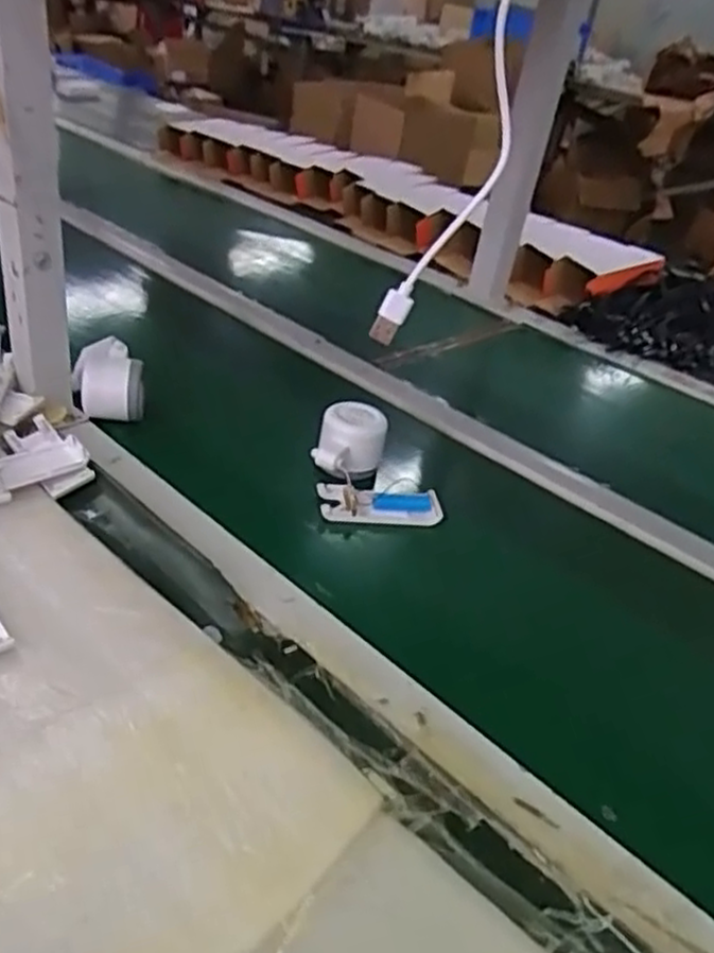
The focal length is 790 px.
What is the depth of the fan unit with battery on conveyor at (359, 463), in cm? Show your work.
Edge pixels: (316, 492), (435, 493)
Actual size: about 10.5 cm
Apparent size = sqrt((435 - 316)^2 + (493 - 492)^2) = 119 px
Distance from the camera = focal length * actual size / apparent size = 790 * 10.5 / 119 = 69.7 cm
